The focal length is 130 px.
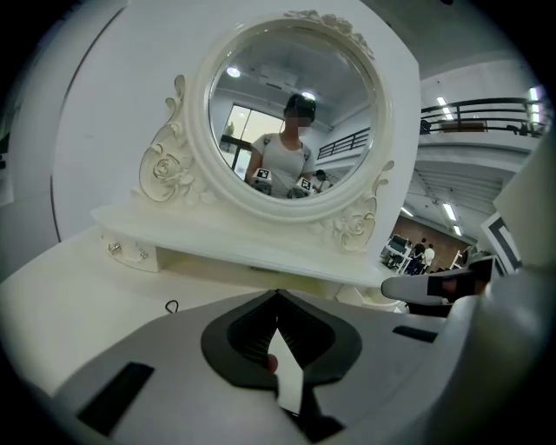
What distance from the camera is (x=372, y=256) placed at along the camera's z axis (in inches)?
17.76

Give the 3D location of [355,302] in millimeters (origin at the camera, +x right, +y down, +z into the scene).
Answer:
(163, 161, 225)

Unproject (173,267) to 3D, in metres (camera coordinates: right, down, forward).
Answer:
(-0.217, 0.090, 0.227)

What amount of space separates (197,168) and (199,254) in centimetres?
18.4

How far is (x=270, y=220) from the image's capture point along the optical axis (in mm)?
304

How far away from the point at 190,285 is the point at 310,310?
0.776 ft

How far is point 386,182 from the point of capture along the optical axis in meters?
0.31

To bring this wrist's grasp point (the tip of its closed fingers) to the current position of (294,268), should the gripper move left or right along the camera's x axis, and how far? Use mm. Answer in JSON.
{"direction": "right", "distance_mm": 24}

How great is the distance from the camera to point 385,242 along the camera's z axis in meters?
0.45

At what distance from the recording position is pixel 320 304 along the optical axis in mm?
79

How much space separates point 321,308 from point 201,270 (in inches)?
10.54

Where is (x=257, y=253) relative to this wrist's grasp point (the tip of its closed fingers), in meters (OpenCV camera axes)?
(-0.043, -0.001, 0.122)

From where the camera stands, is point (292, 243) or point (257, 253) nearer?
point (257, 253)

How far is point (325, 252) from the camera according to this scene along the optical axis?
35.1 cm

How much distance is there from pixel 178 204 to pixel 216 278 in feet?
0.62

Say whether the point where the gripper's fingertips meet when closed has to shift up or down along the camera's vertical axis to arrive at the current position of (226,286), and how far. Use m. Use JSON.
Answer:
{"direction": "down", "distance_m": 0.073}

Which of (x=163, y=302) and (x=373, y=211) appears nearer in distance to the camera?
(x=163, y=302)

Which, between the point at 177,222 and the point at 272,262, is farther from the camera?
the point at 177,222

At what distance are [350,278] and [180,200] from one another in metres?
0.41

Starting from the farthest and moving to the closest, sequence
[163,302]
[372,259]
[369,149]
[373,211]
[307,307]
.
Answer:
[372,259]
[373,211]
[369,149]
[163,302]
[307,307]

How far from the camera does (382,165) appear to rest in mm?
290

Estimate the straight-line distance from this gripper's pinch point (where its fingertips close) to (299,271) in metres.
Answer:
0.12

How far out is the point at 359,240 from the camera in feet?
1.19

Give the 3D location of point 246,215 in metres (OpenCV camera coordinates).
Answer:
(-0.070, -0.019, 0.295)

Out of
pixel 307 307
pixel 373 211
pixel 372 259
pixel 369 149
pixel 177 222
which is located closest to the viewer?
pixel 307 307

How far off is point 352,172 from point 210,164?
33.8 cm

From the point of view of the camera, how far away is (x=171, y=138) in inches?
8.30
